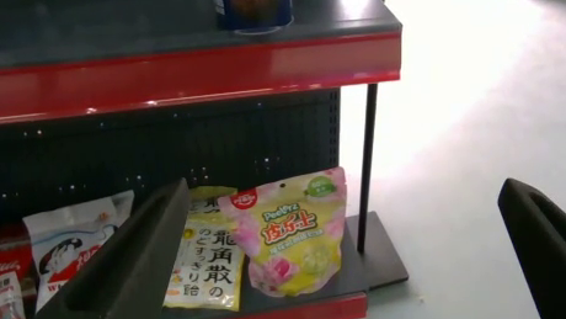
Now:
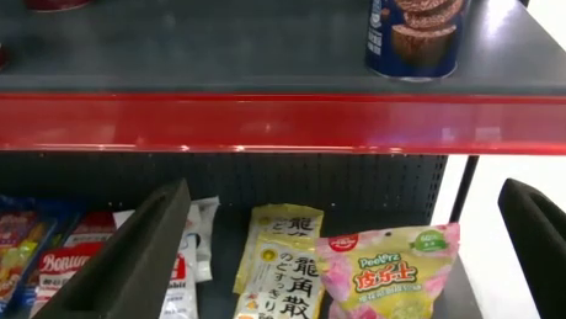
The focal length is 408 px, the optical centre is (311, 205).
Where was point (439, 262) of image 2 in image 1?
[334, 206]
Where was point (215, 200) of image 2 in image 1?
[130, 193]
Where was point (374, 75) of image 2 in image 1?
[225, 32]
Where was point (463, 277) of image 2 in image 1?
[384, 236]
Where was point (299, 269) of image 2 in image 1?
[218, 240]
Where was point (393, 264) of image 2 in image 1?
[293, 213]
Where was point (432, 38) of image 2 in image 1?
out of view
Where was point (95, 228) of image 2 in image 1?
[5, 239]
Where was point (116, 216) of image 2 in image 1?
[25, 219]
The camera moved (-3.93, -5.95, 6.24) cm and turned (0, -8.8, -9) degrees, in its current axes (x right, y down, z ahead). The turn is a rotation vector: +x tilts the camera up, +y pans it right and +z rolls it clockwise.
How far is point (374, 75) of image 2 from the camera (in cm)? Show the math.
Same point in image 1: (225, 32)
Lens distortion: small
Without the rotation = (225, 32) rotated by (0, 8.8, 9) degrees = (316, 28)
Shift in x = 316 - 374 = -58 px
Pixels from centre = 316 - 311 = 5 px
Depth = (focal length * move right - pixels from centre * move ahead) / shift = (408 * (-3.93) - 5 * 6.24) / (-58) = (-1603.44 - 31.2) / (-58) = -1634.64 / (-58) = 28.2 cm
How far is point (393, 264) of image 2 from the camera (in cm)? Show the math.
Same point in image 1: (293, 213)
Lens distortion: small
Without the rotation = (293, 213) rotated by (0, 8.8, 9) degrees = (355, 215)
Shift in y = 215 - 264 = -49 px
Pixels from centre = 215 - 205 = 10 px
Depth = (focal length * move down - pixels from centre * move ahead) / shift = (408 * (-5.95) - 10 * 6.24) / (-49) = (-2427.6 - 62.4) / (-49) = -2490 / (-49) = 50.8 cm
